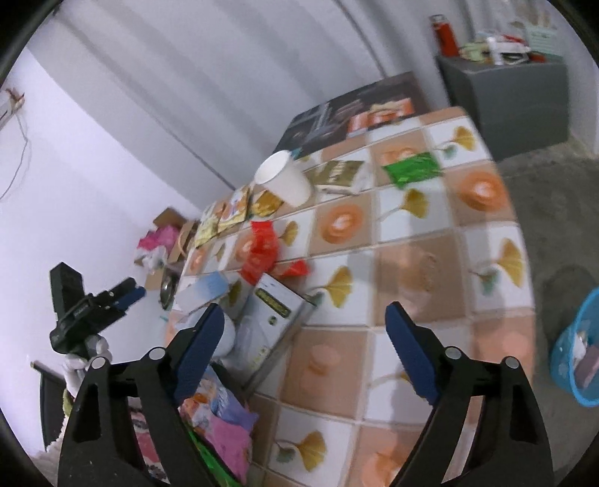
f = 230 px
Real-world size check: the white paper cup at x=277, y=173 or the green packet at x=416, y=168, which is smaller?
green packet

To get to the white paper cup, must the green packet move right or left in the picture?
left

